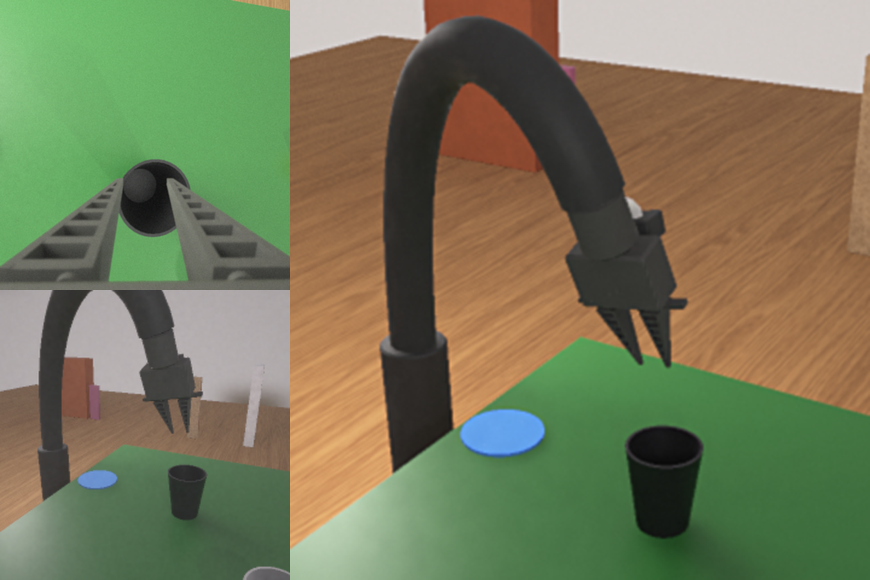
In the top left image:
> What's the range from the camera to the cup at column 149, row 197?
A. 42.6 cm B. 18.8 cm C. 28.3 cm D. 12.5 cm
C
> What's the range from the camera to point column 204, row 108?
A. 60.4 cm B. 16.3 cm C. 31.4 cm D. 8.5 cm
C
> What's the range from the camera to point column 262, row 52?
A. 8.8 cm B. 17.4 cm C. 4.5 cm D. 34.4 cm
D
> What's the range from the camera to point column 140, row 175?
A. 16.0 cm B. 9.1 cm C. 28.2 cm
C
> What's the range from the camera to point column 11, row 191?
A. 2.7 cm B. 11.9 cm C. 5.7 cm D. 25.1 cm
D
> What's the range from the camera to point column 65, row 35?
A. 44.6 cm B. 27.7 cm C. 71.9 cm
B
